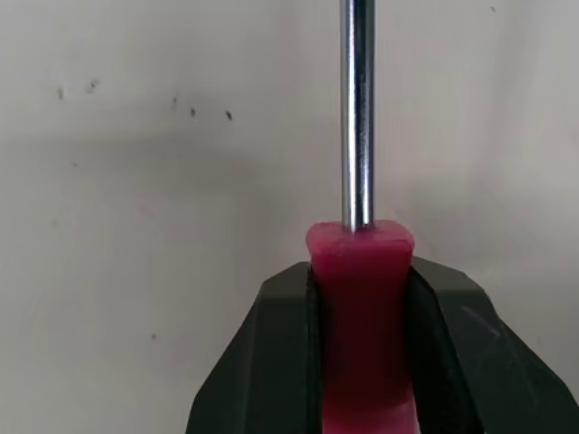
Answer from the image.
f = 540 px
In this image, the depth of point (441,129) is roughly 0.13m.
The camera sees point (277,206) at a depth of 0.12m.
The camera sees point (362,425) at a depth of 0.09m.
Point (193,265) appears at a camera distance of 0.12m.
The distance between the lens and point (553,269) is 0.13m.
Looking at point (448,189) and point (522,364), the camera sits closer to point (522,364).
